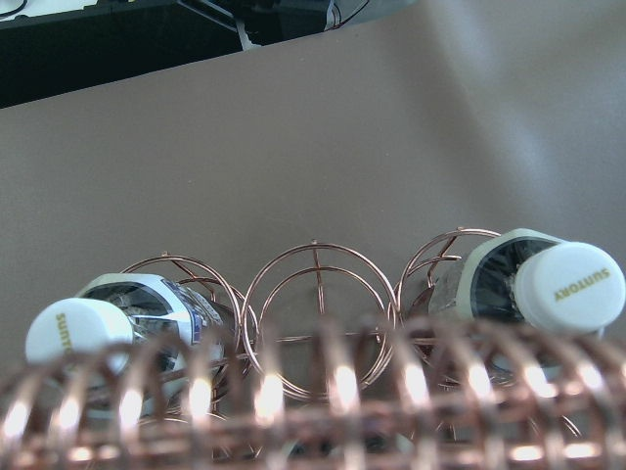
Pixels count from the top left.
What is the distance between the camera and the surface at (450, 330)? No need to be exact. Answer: From the viewpoint of this photo, the surface at (450, 330) is 16 centimeters away.
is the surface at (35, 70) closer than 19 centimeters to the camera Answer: nope
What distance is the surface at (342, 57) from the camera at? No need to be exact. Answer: Relative to the camera, the surface at (342, 57) sits at a depth of 44 centimeters.
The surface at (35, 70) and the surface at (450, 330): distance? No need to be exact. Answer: The vector from the surface at (35, 70) to the surface at (450, 330) has a length of 49 centimeters.
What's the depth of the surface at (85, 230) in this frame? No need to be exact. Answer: Along the camera's viewing axis, the surface at (85, 230) is 40 centimeters out.
